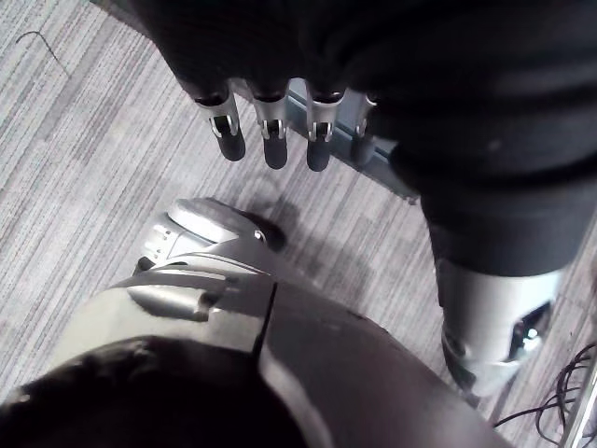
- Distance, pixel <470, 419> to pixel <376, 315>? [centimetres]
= 51.2
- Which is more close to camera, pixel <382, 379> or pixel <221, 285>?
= pixel <382, 379>
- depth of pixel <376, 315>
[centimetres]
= 61.6
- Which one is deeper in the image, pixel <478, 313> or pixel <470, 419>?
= pixel <470, 419>
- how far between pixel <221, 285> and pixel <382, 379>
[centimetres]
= 9.7
